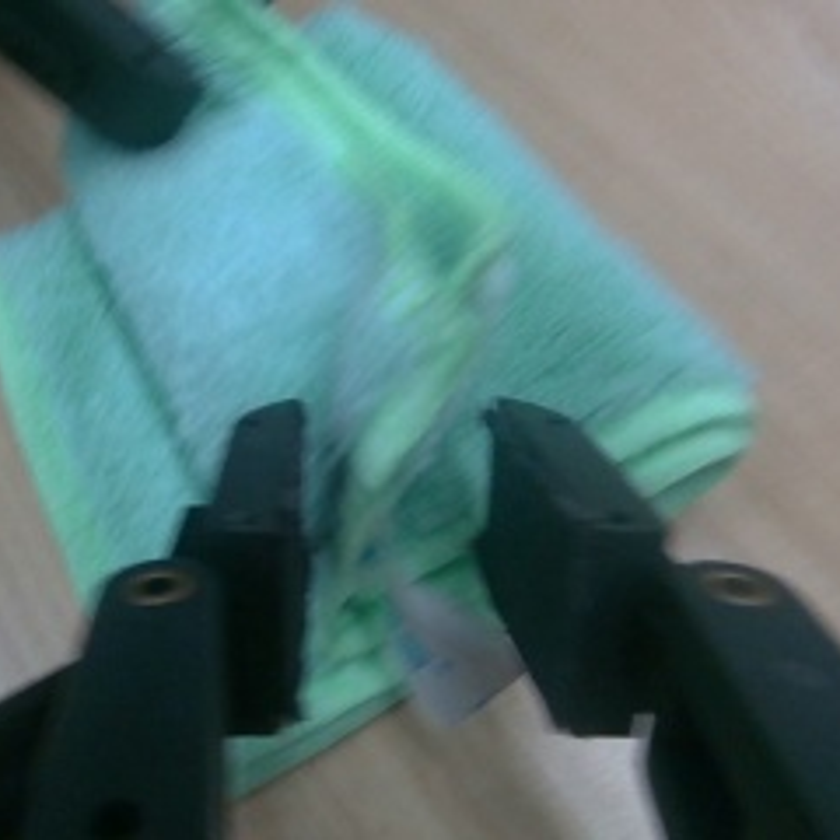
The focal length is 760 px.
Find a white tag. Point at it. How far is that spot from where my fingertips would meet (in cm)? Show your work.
Where the fingertips would meet: pixel (390, 478), depth ≈ 11.2 cm
White tag: pixel (460, 656), depth ≈ 10.5 cm
Forward = object depth - fingertip depth = 10.5 - 11.2 = -0.7 cm
Right of the fingertips ≈ 0.9 cm
Down from the fingertips ≈ 2.4 cm
Total distance = √(forward² + right² + down²) = √((-0.7)² + 0.9² + 2.4²) = 2.7 cm
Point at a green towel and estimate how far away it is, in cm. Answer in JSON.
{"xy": [341, 257], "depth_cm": 12.0}
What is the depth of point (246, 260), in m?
0.127
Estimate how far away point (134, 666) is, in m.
0.060
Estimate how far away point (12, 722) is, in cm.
6.2
